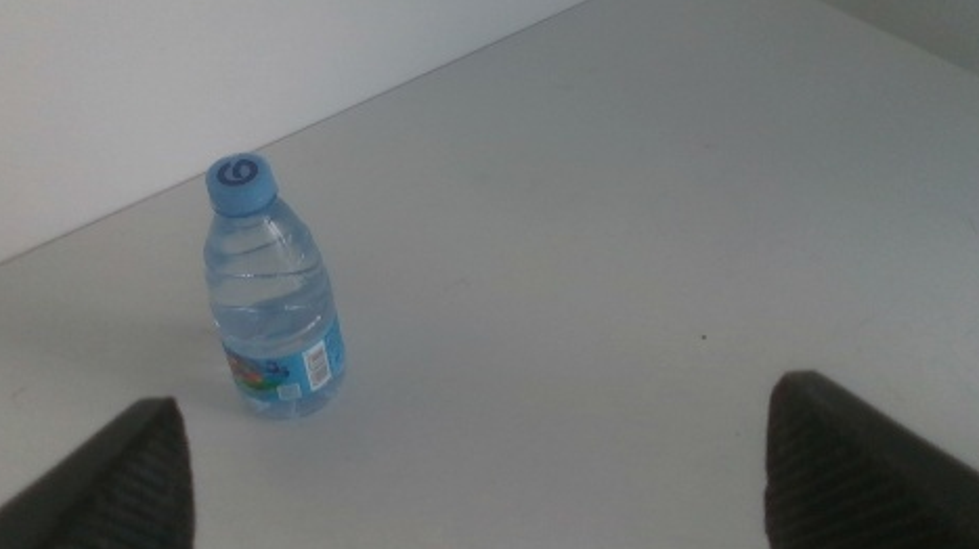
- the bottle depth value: 0.488 m
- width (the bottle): 0.062 m
